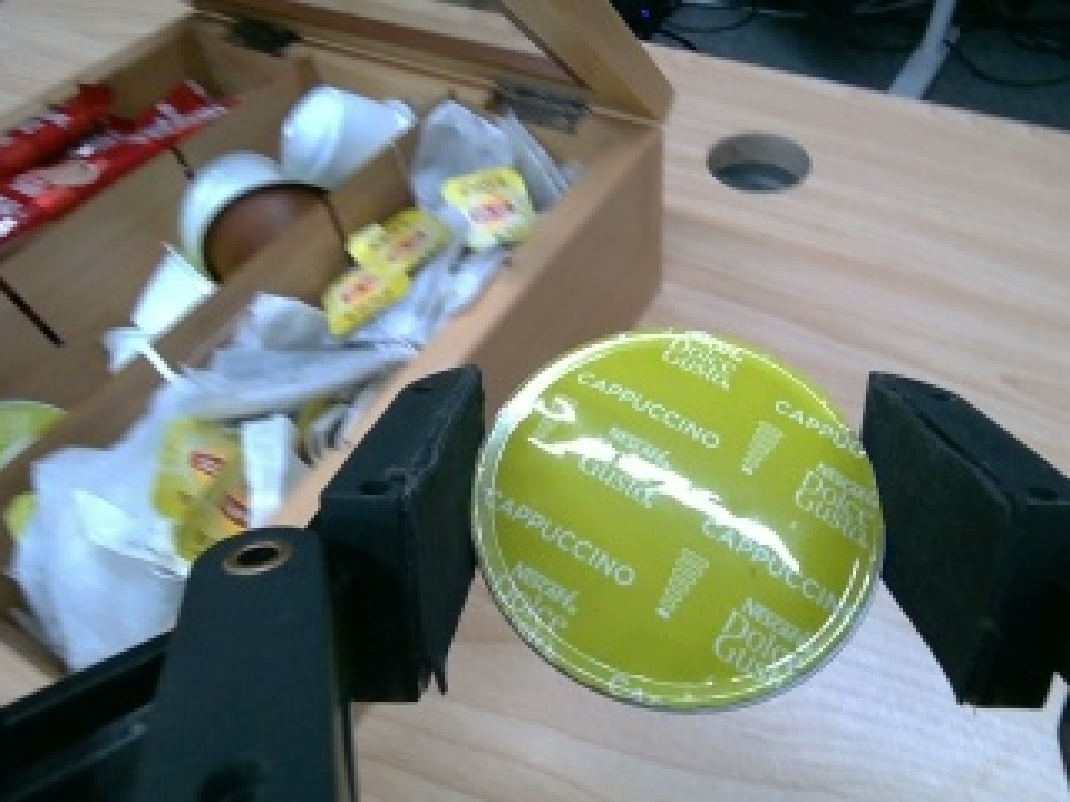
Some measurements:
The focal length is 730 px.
If the image were mirrored left-to-right, which side would the round green-lidded Cappuccino coffee capsule at (677,506) be on relative to the lid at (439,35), left or right?
left
From the camera's viewpoint, should the round green-lidded Cappuccino coffee capsule at (677,506) be moved left or right to close the sideways gap to the lid?
left
Which would a tape measure from the camera show a smaller reading for, the round green-lidded Cappuccino coffee capsule at (677,506) or the lid?
the round green-lidded Cappuccino coffee capsule
